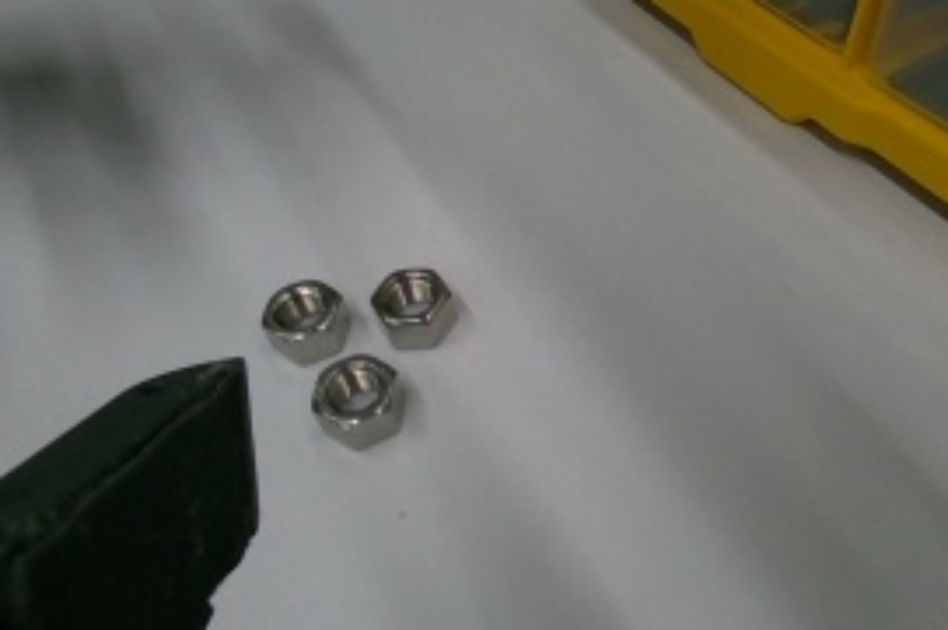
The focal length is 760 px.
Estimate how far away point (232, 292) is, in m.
0.24
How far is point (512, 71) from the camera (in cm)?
30.3
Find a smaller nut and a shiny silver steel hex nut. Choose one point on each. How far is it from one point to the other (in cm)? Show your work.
Smaller nut: at (306, 320), depth ≈ 22.3 cm
Shiny silver steel hex nut: at (362, 390), depth ≈ 20.8 cm
Offset across the image ≈ 2.8 cm
Depth offset = 22.3 - 20.8 = 1.5 cm
Total distance = √(offset across the image² + depth offset²) = √(2.8² + 1.5²) = 3.2 cm
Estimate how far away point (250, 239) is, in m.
0.25
